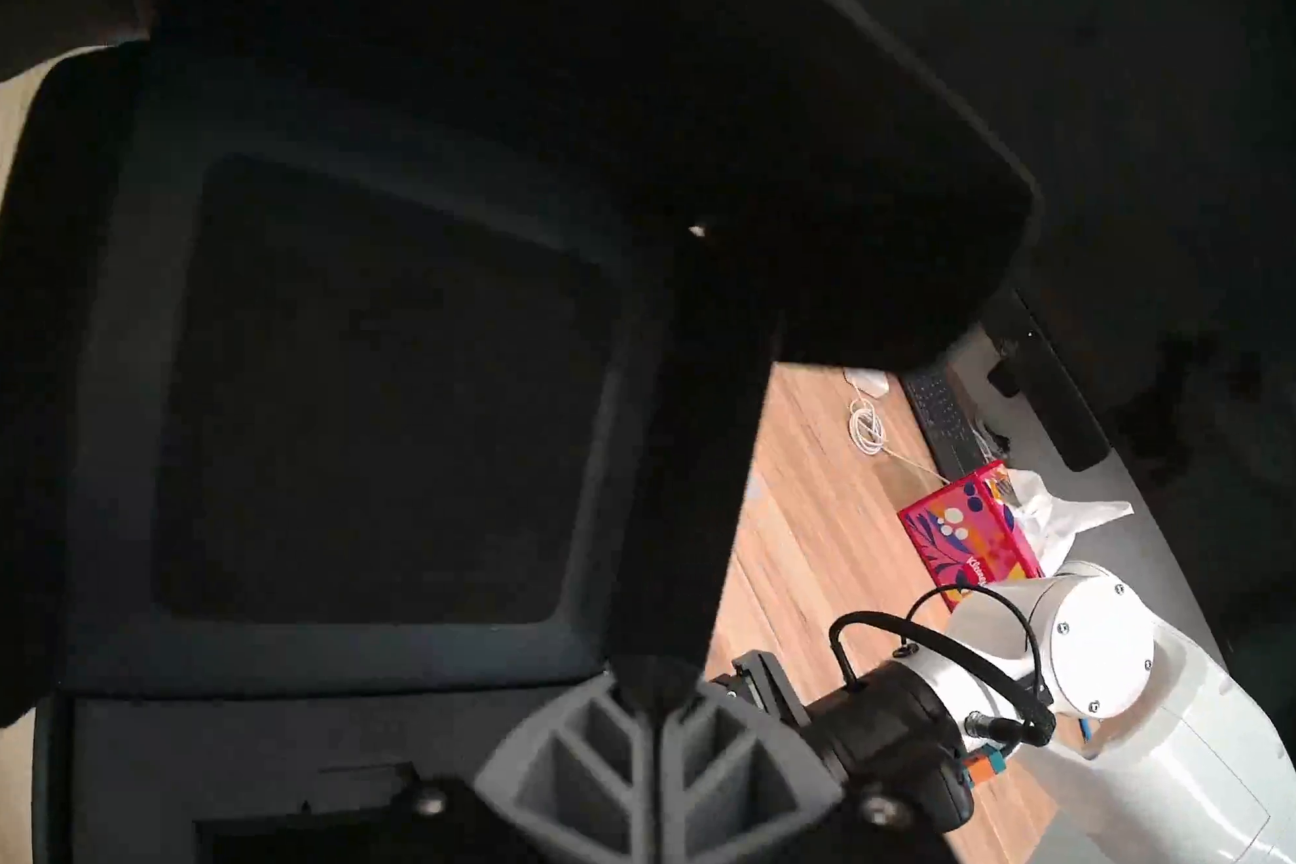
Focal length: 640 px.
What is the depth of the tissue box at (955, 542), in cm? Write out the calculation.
True size ≈ 12.3 cm
Edges: (919, 556), (1014, 520)
Apparent size = √((1014 - 919)² + (556 - 520)²) = 102 px
Depth = focal length × true size / apparent size = 640 × 12.3 / 102 = 77.2 cm
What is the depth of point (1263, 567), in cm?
80.4
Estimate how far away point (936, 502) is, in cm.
79.7
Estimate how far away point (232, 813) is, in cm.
19.9
